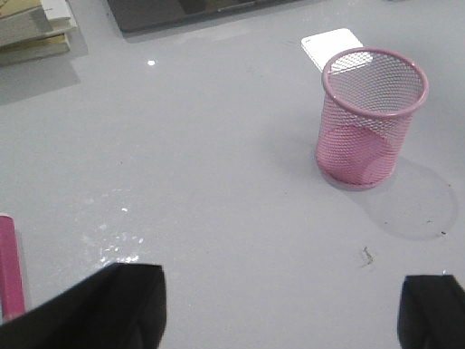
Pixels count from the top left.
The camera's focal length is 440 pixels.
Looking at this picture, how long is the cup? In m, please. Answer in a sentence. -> The real-world length of the cup comes to approximately 0.127m.
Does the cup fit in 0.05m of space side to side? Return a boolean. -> False
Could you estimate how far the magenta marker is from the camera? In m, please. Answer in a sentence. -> In this image, the depth of the magenta marker is roughly 0.352m.
